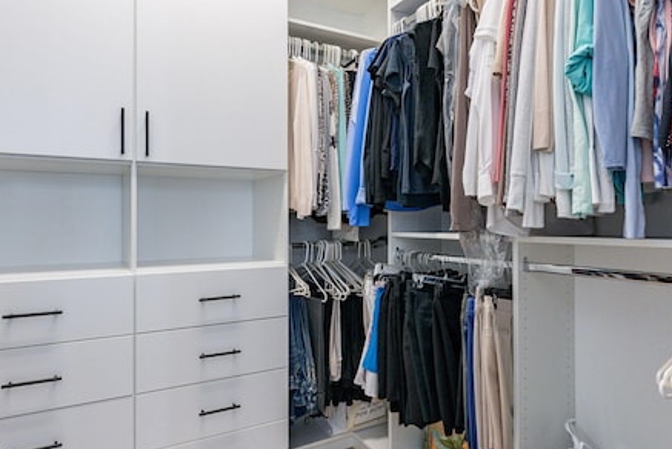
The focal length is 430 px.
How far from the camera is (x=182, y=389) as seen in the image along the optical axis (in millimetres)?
1621

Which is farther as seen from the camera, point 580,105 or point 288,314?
point 288,314

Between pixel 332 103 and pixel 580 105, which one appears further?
pixel 332 103

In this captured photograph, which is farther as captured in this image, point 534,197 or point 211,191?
point 211,191

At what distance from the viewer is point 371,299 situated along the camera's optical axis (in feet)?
6.15

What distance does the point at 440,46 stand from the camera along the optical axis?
58.4 inches

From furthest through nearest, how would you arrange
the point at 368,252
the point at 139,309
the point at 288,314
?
the point at 368,252 → the point at 288,314 → the point at 139,309

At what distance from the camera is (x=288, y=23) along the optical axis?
1.92m

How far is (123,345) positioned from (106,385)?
143 millimetres

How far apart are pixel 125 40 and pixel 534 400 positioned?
1.91 meters

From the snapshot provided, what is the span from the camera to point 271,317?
1.82 metres

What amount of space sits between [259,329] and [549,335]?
42.9 inches

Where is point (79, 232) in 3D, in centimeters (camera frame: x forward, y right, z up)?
(182, -112, -4)

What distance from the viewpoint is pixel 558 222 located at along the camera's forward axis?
1462 mm

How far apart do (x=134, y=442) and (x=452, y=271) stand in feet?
4.48

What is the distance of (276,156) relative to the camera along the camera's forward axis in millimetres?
1851

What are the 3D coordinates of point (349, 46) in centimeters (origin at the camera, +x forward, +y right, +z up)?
(233, 7, 97)

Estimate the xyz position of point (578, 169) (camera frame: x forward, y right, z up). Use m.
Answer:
(1.04, 0.57, 0.13)

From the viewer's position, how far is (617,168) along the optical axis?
994 mm

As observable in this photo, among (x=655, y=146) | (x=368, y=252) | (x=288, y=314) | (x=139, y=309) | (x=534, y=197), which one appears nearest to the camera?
(x=655, y=146)

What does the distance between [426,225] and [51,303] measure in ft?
5.07

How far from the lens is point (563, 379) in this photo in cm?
156

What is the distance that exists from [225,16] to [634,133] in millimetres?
1494
